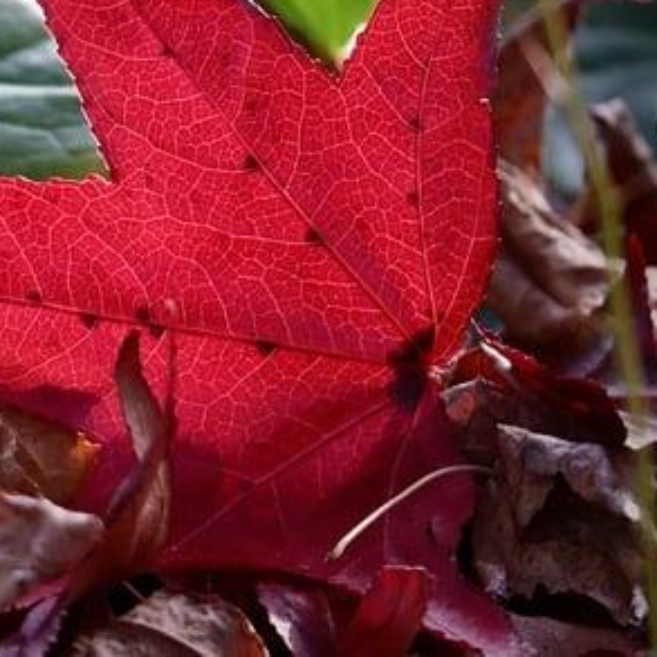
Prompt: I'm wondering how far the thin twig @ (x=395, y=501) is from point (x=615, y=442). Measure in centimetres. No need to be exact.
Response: roughly 3cm

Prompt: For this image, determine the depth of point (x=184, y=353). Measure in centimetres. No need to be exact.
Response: roughly 33cm

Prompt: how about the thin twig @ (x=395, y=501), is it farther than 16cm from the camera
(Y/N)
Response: Y

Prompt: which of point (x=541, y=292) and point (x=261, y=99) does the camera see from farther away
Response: point (x=541, y=292)

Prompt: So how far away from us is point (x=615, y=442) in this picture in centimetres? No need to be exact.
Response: roughly 34cm

